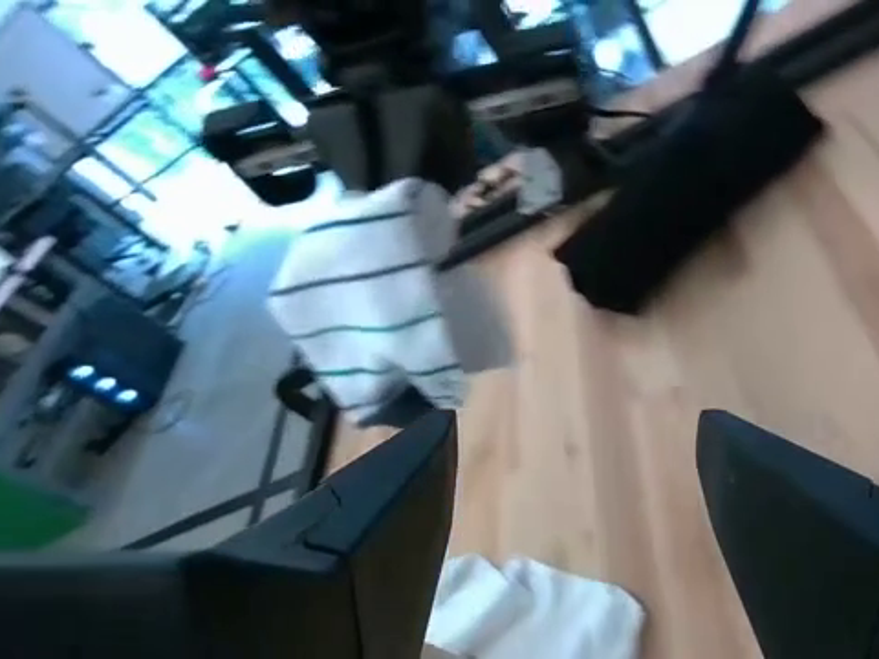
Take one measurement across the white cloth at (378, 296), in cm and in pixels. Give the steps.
Actual span ≈ 7.6 cm
Opposite edges: (337, 202), (422, 395)
Span in pixels = √((422 − 337)² + (395 − 202)²) = 211 px
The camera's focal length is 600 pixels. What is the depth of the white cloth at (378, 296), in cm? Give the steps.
Depth = focal length × actual span / span in pixels = 600 × 7.6 / 211 = 21.6 cm
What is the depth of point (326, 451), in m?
0.667
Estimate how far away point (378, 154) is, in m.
0.262
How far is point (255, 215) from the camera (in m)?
4.283
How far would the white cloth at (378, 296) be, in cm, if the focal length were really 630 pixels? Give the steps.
Depth = focal length × actual span / span in pixels = 630 × 7.6 / 211 = 22.7 cm
